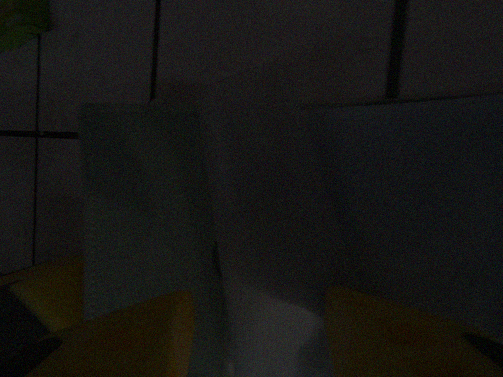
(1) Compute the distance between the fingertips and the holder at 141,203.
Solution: 5.5 cm
